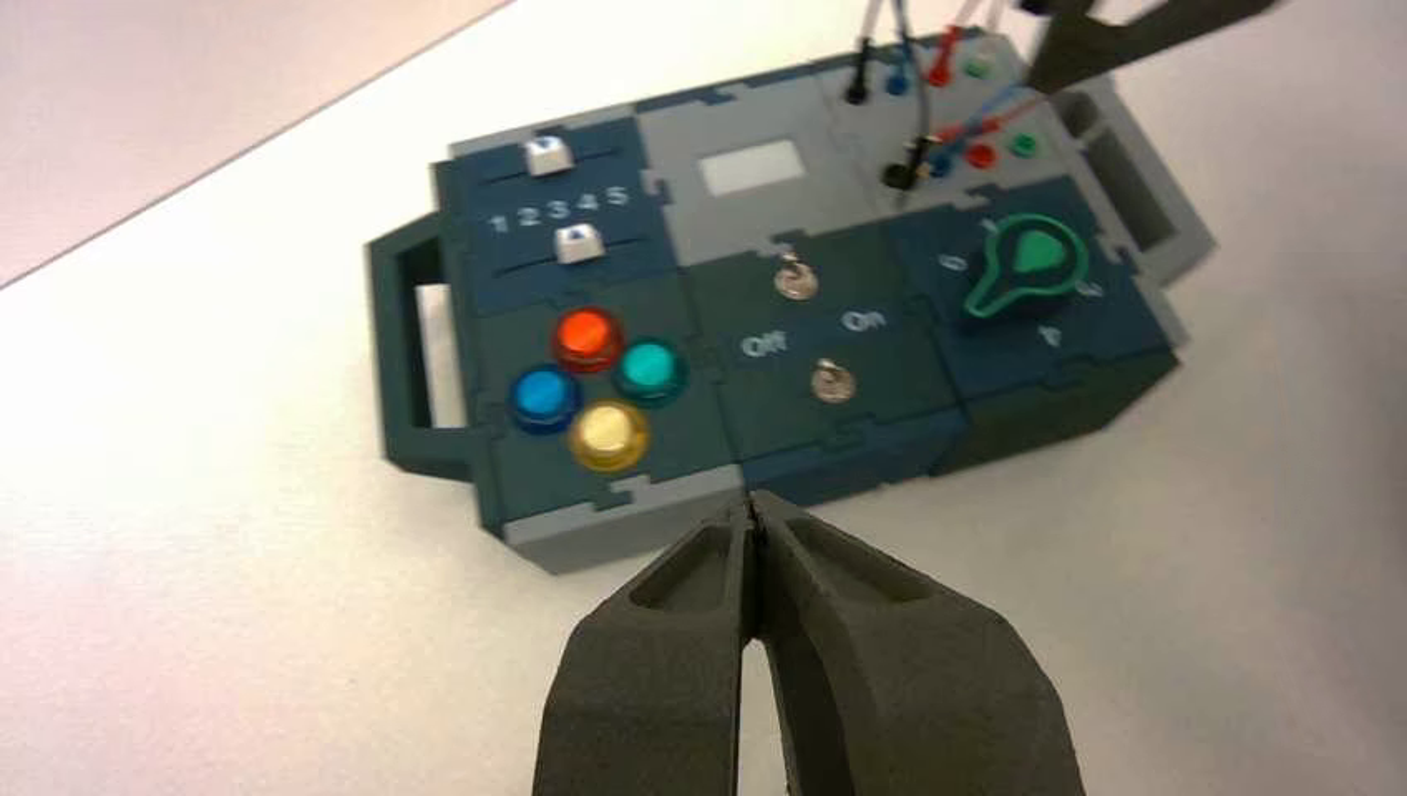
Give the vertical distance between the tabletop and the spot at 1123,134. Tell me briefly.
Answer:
The spot at 1123,134 is 87 mm above the tabletop.
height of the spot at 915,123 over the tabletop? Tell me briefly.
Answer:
Relative to the tabletop, the height of the spot at 915,123 is 86 mm.
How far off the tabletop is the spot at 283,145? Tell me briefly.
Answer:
Relative to the tabletop, the height of the spot at 283,145 is 0 mm.
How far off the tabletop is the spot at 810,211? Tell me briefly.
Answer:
Relative to the tabletop, the height of the spot at 810,211 is 85 mm.
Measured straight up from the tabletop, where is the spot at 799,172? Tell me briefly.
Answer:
Relative to the tabletop, the height of the spot at 799,172 is 85 mm.
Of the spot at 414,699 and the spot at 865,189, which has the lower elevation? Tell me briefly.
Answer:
The one that's lower is the spot at 414,699.
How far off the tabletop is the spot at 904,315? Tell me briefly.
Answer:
Measured up from the tabletop, the spot at 904,315 is at 86 mm.
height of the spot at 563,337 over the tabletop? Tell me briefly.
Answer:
Measured up from the tabletop, the spot at 563,337 is at 95 mm.
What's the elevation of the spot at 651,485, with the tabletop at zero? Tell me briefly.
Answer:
Relative to the tabletop, the height of the spot at 651,485 is 86 mm.
